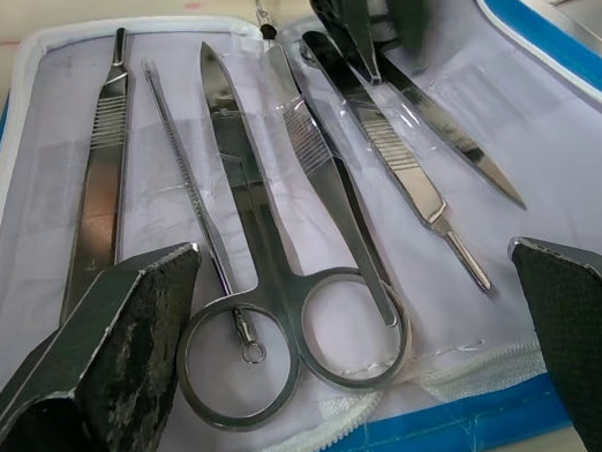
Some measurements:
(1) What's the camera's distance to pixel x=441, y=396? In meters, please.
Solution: 0.08 m
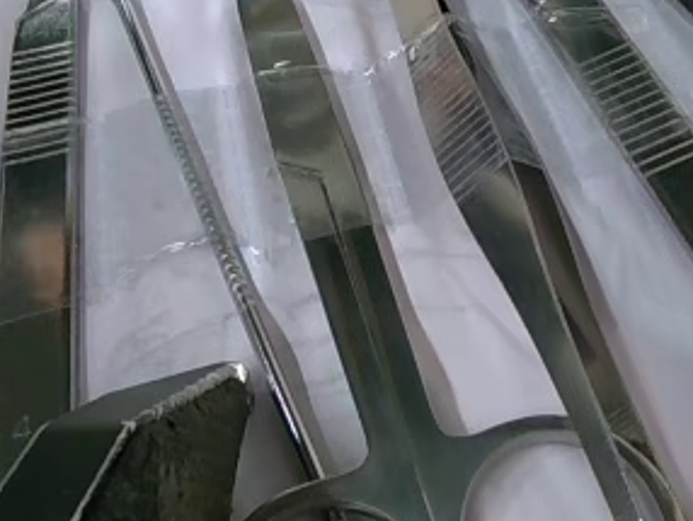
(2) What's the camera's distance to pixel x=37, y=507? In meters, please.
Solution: 0.07 m
